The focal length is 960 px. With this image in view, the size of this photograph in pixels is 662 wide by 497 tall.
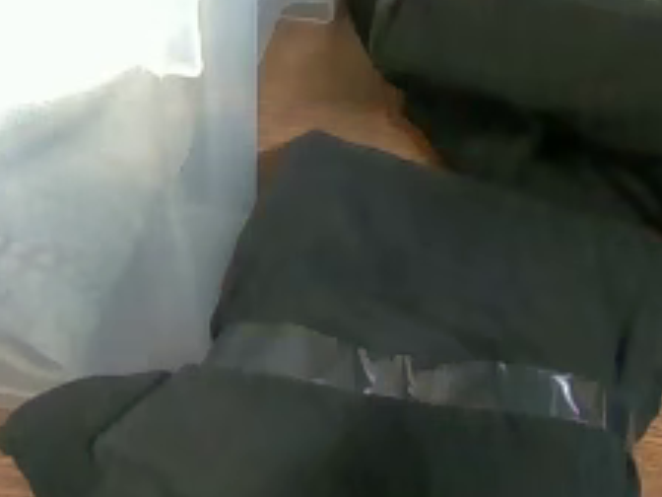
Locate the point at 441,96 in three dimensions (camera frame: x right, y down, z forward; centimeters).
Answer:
(3.3, -4.5, 27.8)

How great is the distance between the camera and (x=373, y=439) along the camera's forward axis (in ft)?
0.666

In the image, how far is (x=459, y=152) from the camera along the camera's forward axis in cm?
28.4

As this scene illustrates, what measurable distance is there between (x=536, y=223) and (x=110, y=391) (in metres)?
0.113

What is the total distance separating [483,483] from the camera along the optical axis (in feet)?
0.645

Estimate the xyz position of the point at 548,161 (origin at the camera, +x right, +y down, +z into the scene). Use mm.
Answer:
(62, -25, 271)

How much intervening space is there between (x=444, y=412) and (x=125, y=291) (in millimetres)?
85

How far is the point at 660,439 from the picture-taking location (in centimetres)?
24.4

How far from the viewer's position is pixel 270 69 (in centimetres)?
33.8

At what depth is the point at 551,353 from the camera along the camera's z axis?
0.717 feet

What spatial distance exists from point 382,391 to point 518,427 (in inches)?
1.19

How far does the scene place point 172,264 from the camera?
0.239 meters

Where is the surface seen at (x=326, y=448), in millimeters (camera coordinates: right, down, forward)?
(-1, 41, 201)

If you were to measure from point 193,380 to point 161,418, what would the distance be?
0.47 inches

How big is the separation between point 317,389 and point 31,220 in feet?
0.243

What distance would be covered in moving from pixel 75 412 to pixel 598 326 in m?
0.120

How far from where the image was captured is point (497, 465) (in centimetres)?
19.9

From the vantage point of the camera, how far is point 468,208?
25.0 cm
